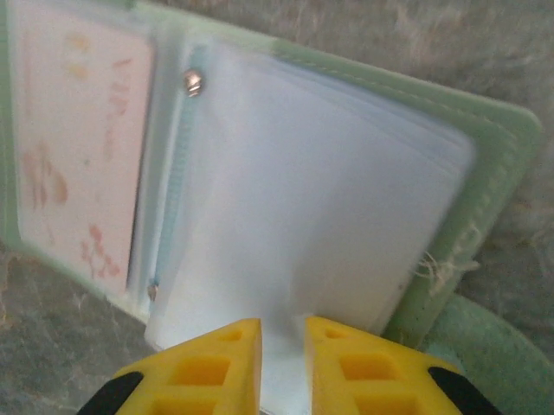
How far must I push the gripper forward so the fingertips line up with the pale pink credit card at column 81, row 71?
About 0.048 meters.
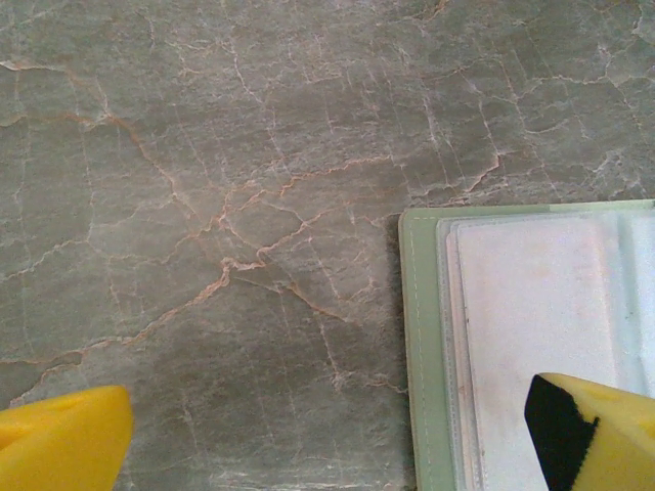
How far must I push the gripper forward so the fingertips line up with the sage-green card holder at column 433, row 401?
About 0.034 meters.
